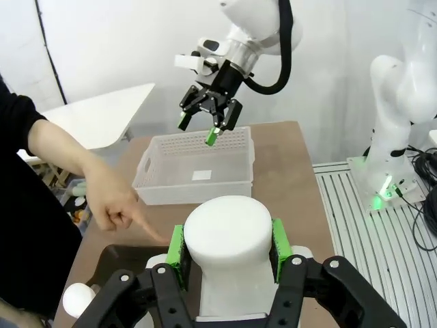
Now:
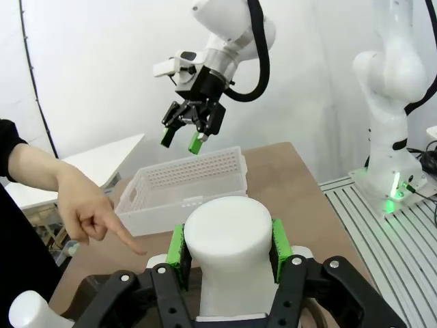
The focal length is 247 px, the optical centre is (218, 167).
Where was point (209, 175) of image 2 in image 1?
[218, 149]
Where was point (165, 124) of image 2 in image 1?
[183, 108]
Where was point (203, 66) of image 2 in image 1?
[225, 60]
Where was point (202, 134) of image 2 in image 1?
[218, 130]
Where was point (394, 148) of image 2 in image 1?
[391, 155]
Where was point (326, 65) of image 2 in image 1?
[345, 39]
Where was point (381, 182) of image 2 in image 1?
[374, 179]
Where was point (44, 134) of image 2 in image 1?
[52, 76]
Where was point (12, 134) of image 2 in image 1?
[30, 109]
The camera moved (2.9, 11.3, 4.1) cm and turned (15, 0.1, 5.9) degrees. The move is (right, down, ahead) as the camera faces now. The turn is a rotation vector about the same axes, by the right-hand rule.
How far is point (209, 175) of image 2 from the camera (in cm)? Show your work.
Same point in image 1: (218, 149)
Lens distortion: small
Corrected for the turn = (218, 149) rotated by (-15, -0.1, -5.9) degrees = (219, 214)
Shift in y = 214 − 175 = 39 px
Pixels from centre = 214 − 167 = 47 px
Depth = (focal length × move down − pixels from centre × move ahead) ÷ shift = (247 × 11.3 − 47 × 4.1) ÷ 39 = (2791.1 − 192.7) ÷ 39 = 2598.4 ÷ 39 = 66.6 cm
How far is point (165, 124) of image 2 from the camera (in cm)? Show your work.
Same point in image 1: (183, 108)
Lens distortion: small
Corrected for the turn = (183, 108) rotated by (-15, -0.1, -5.9) degrees = (181, 177)
Shift in y = 177 − 124 = 53 px
Pixels from centre = 177 − 167 = 10 px
Depth = (focal length × move down − pixels from centre × move ahead) ÷ shift = (247 × 11.3 − 10 × 4.1) ÷ 53 = (2791.1 − 41) ÷ 53 = 2750.1 ÷ 53 = 51.9 cm
